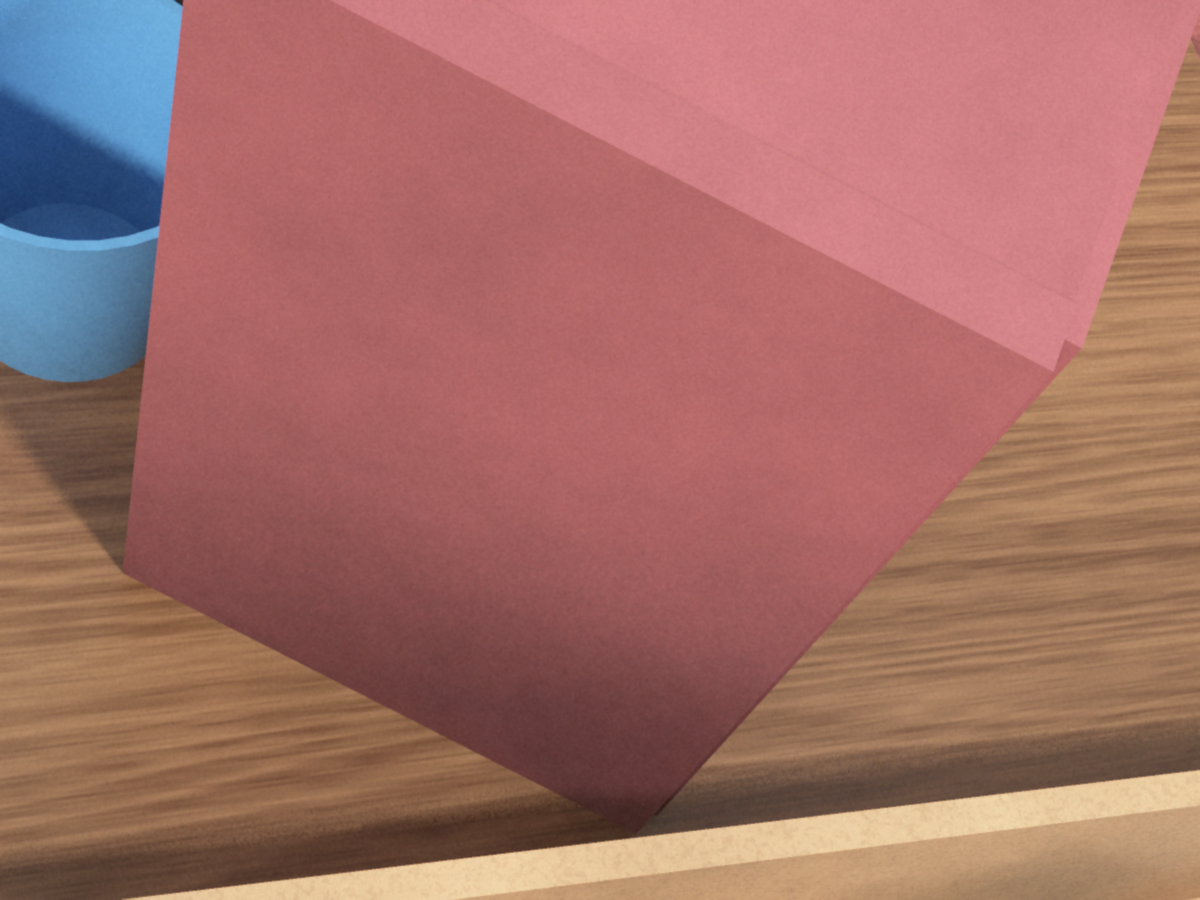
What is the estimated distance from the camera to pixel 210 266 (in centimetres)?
42.3

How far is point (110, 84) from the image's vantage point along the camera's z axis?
0.579m

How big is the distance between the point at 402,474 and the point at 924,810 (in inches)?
5.68

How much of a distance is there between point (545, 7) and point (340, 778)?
0.276m

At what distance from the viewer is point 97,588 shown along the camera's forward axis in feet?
1.866

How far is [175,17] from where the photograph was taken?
55.2cm

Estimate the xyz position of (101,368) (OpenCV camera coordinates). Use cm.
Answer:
(-14.7, -2.4, 59.1)

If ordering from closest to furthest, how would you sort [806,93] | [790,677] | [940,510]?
[806,93] < [790,677] < [940,510]

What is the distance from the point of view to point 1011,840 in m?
0.483

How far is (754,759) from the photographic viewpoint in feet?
1.952

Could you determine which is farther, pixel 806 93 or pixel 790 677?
pixel 790 677

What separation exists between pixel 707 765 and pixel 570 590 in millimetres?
136

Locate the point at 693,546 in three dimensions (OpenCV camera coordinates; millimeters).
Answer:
(20, 21, 436)

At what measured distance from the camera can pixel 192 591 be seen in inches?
22.18

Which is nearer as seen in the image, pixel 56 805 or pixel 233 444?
pixel 233 444

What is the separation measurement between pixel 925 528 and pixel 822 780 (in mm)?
96

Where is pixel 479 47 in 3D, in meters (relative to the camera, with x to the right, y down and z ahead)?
(-0.021, -0.069, 0.344)

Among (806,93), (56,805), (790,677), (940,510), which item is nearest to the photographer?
(806,93)

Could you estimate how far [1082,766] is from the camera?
24.47 inches

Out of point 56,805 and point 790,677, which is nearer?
point 56,805

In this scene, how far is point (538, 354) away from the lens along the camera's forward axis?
0.400m

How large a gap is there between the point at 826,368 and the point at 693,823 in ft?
0.812
